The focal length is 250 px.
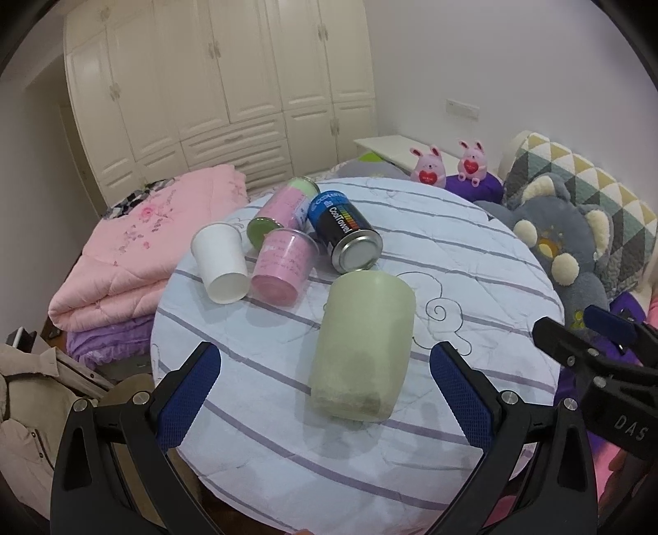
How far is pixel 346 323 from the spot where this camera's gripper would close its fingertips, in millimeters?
48

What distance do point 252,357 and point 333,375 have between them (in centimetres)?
11.0

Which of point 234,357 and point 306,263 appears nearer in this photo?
point 234,357

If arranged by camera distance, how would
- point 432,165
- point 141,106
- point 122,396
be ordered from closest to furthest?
point 122,396 < point 432,165 < point 141,106

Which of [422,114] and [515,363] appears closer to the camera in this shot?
[515,363]

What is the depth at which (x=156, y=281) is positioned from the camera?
2.281ft

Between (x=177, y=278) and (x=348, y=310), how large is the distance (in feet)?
0.952

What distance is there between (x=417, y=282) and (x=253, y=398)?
21.5cm

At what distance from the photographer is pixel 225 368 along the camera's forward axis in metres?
0.226

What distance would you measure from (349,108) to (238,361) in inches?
82.18

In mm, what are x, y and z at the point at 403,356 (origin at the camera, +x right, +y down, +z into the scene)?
(57, 61, 169)

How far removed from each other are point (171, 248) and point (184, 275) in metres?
0.466

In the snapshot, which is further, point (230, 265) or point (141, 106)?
point (141, 106)

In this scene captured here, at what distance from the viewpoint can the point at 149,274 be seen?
2.192 feet

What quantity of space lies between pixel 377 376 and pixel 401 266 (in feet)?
0.596

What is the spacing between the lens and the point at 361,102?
1735mm

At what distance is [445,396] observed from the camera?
0.290 ft

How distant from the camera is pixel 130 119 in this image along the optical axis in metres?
1.169

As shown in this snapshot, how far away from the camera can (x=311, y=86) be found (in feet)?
5.059

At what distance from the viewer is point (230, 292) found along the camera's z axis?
0.919ft

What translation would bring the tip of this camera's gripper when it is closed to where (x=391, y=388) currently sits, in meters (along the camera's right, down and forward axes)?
(0.046, 0.044, 0.022)

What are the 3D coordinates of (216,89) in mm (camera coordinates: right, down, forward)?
(-752, -1266, 1322)

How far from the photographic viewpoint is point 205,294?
1.005 ft

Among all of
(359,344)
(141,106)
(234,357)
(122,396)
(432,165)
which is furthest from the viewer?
(141,106)

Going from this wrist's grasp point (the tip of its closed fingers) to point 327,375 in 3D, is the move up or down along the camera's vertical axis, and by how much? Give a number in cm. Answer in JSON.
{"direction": "down", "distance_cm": 3.5}

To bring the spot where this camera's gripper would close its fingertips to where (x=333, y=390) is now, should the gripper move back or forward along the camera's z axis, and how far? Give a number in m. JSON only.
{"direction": "forward", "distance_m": 0.020}

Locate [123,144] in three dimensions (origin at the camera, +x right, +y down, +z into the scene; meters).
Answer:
(-1.466, -0.927, 1.250)
